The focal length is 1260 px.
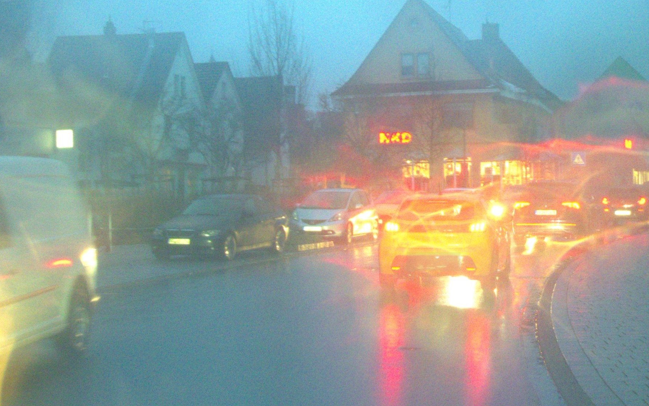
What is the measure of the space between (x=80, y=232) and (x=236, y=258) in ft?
50.9

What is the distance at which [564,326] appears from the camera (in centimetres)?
1330

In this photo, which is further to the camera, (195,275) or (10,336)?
(195,275)

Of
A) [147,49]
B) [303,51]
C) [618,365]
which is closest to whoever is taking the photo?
[618,365]

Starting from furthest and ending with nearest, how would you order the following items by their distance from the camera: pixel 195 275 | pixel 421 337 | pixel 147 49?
pixel 147 49 > pixel 195 275 > pixel 421 337

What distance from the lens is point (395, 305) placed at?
17.7 metres

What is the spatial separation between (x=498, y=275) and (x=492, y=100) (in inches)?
2285

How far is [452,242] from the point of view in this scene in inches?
691

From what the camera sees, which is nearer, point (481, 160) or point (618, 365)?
point (618, 365)

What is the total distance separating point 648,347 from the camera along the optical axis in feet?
37.8

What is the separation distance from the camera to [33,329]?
32.8ft

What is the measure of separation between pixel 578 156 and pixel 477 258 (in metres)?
50.8

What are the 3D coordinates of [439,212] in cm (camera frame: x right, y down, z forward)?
(163, 13, 1770)

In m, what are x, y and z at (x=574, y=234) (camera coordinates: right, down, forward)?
(5.95, 0.74, 29.97)

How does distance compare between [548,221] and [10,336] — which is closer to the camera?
[10,336]

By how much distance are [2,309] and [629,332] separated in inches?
252

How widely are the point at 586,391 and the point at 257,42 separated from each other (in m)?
24.0

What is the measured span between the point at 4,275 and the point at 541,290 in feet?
73.0

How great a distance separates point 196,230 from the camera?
87.8ft

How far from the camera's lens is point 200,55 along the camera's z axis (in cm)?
7542

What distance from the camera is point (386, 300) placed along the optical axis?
17575 millimetres

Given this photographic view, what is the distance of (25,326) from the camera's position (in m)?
9.82

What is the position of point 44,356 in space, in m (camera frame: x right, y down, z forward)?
(-2.23, 1.21, 10.01)
